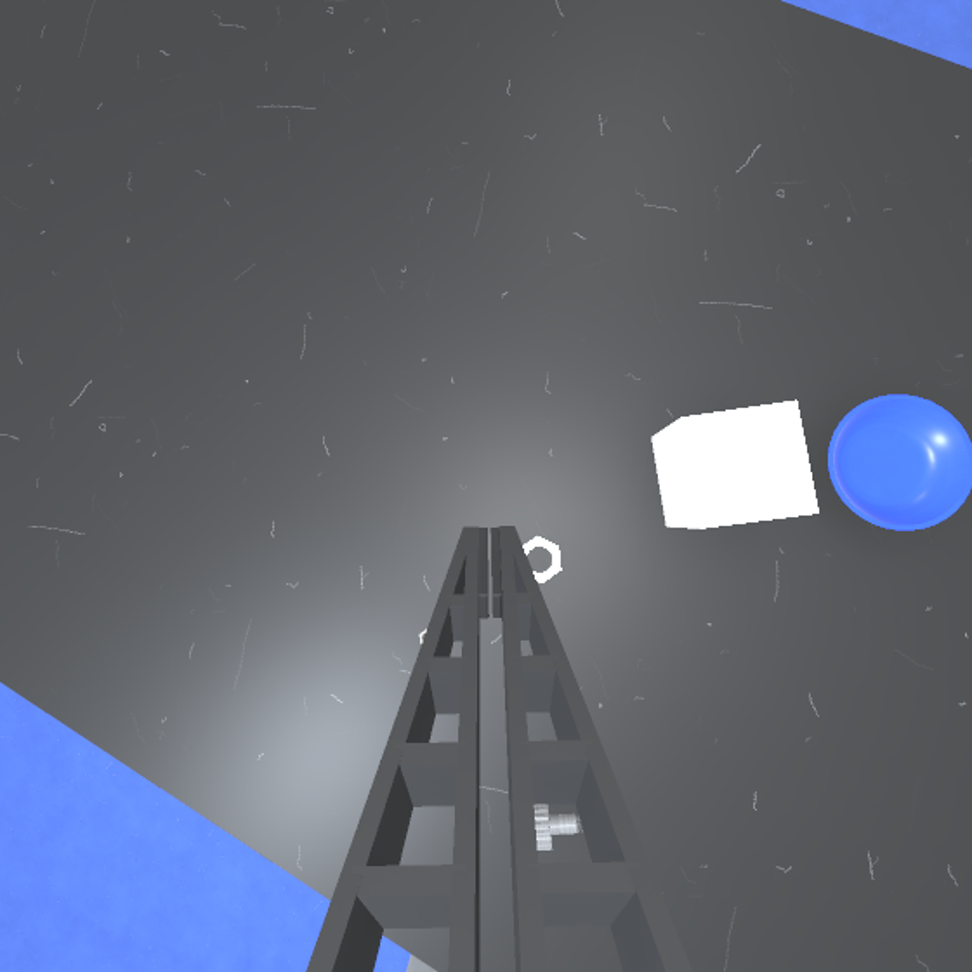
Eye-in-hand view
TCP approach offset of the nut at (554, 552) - 0.105 m
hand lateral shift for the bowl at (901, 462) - Right by 0.255 m
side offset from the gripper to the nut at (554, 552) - Right by 0.043 m
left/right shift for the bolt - Right by 0.039 m
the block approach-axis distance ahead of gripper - 0.098 m
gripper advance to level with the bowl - 0.134 m
